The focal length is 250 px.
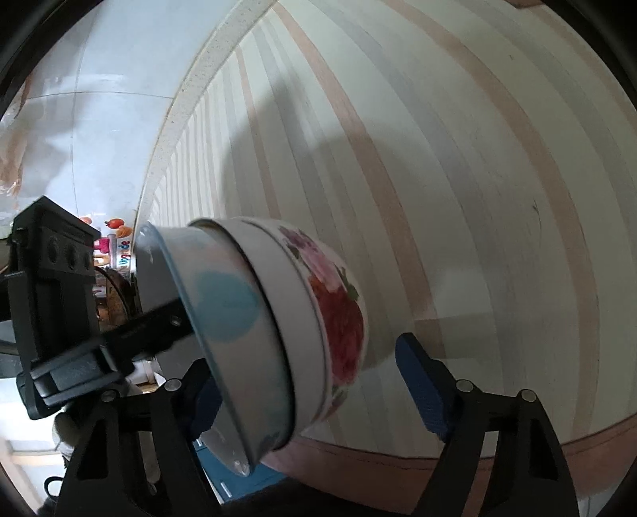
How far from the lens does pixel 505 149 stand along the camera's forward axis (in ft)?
0.246

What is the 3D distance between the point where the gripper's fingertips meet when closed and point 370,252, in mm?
53

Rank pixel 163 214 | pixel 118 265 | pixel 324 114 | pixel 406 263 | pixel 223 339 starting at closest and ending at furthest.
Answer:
pixel 223 339 → pixel 406 263 → pixel 324 114 → pixel 163 214 → pixel 118 265

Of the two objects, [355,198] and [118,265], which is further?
[118,265]

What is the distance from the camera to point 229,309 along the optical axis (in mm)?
66

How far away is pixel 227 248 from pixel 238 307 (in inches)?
0.91

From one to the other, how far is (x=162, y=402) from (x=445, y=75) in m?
0.186

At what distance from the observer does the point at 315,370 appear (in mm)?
80

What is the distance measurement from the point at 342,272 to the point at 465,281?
5.7 centimetres

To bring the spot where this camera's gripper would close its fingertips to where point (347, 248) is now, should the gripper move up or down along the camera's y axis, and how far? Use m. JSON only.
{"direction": "up", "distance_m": 0.049}

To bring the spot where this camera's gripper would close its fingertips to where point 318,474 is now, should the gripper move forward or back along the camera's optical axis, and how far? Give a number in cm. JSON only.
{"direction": "forward", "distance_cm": 5.0}

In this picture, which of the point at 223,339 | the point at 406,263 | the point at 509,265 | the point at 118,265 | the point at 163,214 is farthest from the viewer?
the point at 118,265

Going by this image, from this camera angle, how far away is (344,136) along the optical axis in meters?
0.133

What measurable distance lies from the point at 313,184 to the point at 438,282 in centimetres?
9.7

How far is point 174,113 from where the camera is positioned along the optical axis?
30.1cm

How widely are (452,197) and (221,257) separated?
0.325 feet

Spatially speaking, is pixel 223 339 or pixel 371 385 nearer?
pixel 223 339

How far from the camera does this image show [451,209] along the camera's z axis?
0.321 feet

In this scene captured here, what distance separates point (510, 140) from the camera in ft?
0.236

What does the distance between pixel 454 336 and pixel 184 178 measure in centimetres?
40.3

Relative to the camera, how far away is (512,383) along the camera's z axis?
0.260 feet

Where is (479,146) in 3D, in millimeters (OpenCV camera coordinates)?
(73, -56, 83)

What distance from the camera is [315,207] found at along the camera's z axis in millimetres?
154

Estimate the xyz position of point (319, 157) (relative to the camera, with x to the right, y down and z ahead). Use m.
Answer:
(0.002, -0.072, 0.147)

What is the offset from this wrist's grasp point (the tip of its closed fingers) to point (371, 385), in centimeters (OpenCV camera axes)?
(3.2, 3.4, 0.7)

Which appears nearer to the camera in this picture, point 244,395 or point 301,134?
point 244,395

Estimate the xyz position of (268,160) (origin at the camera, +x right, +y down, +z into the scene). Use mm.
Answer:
(-39, -89, 183)
